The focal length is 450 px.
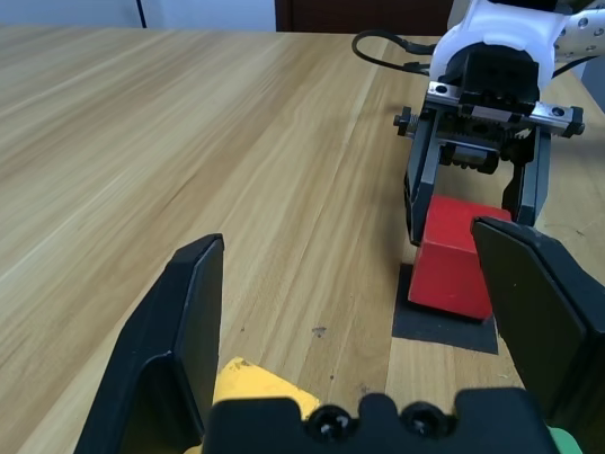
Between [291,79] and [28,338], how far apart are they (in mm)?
388

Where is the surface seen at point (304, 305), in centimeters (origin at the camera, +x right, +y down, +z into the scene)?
(0.2, 4.0, 23.0)

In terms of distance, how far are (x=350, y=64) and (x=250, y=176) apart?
27.6cm

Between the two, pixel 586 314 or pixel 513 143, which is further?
pixel 513 143

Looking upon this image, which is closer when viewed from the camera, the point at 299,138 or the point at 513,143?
the point at 513,143

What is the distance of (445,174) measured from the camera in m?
0.336

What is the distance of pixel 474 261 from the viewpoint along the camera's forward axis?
0.653 ft

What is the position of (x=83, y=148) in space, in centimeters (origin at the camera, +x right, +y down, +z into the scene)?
(-18.6, -6.8, 37.6)

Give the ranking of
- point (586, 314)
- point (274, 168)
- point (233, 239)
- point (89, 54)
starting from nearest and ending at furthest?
point (586, 314) < point (233, 239) < point (274, 168) < point (89, 54)

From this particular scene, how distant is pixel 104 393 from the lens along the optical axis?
70mm

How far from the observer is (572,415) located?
0.272ft

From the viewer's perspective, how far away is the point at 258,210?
0.985ft

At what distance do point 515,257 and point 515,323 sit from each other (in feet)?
0.049

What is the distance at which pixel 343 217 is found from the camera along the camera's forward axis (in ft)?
0.957

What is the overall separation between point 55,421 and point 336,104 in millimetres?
362

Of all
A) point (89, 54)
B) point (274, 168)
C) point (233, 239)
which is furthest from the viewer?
point (89, 54)

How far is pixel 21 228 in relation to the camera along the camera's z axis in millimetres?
283

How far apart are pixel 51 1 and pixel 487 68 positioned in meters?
1.635

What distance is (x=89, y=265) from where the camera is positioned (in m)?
0.254

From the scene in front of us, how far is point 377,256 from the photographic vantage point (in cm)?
26.2

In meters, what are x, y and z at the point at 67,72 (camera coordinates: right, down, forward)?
(-0.291, -0.192, 0.543)

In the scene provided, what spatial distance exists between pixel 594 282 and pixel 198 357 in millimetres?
78

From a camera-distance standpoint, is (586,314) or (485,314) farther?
(485,314)
